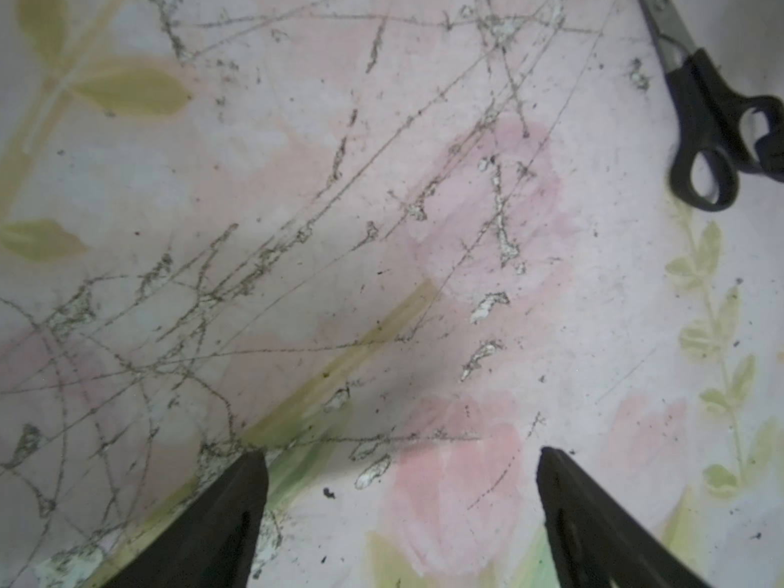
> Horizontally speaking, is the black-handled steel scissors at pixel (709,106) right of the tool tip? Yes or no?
Yes.
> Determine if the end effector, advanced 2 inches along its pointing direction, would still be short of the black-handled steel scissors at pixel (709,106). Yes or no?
Yes.
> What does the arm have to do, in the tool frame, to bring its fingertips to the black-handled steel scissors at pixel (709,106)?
5.1 inches to the right, 3.4 inches up and 3.7 inches forward.
